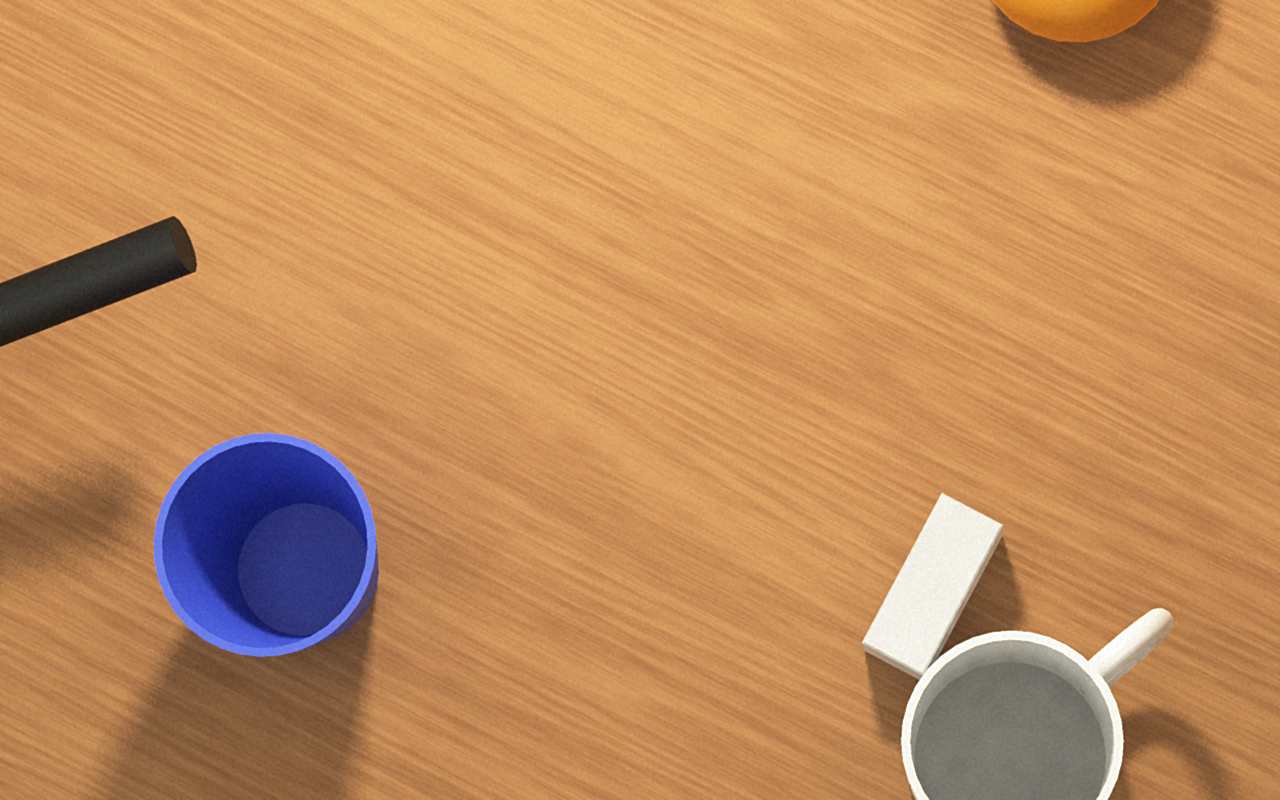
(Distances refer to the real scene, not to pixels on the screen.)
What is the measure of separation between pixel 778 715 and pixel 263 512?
0.684 ft

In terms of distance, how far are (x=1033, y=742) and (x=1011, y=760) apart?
0.035 feet

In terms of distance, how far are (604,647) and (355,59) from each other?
0.246 meters

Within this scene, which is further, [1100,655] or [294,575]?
[294,575]

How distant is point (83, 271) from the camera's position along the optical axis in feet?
5.269

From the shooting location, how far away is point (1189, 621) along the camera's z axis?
1.679 m

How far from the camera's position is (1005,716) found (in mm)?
1676

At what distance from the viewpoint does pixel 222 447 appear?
1.614m

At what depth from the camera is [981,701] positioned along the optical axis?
5.503ft

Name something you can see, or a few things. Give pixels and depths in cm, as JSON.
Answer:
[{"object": "box", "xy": [933, 587], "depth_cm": 165.0}]

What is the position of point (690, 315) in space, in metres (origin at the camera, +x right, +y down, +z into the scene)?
(0.019, -0.032, 1.708)

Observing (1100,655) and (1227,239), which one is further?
(1227,239)

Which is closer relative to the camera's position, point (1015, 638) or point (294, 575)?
point (1015, 638)

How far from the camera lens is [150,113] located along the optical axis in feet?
5.690

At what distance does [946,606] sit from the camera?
1.648 m

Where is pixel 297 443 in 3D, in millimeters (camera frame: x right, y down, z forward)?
(-123, 16, 1613)

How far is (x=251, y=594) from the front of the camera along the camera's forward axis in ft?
5.586

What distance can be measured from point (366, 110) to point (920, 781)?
1.090 ft
